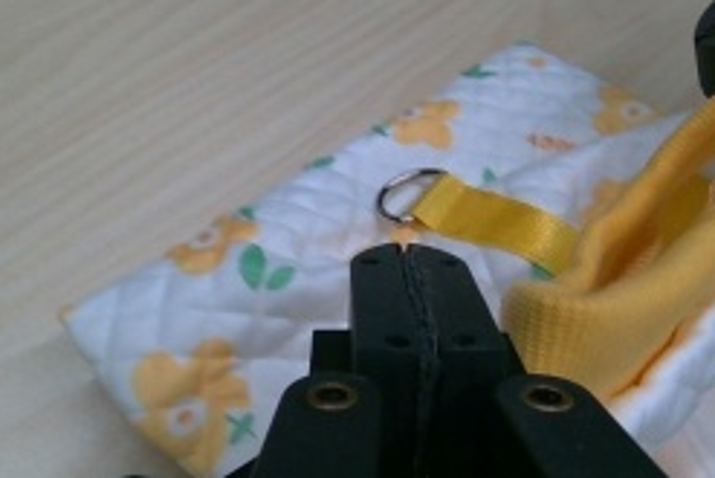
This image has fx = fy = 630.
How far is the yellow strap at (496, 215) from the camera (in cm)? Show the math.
Actual span ≈ 1.4 cm
Endpoints: (486, 244), (503, 198)
Apparent span = √((503 − 486)² + (244 − 198)²) = 49 px
Depth = focal length × actual span ÷ apparent span = 630 × 1.4 ÷ 49 = 18.0 cm
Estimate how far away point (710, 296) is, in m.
0.104
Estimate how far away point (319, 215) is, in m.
0.178
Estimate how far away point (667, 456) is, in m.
0.185
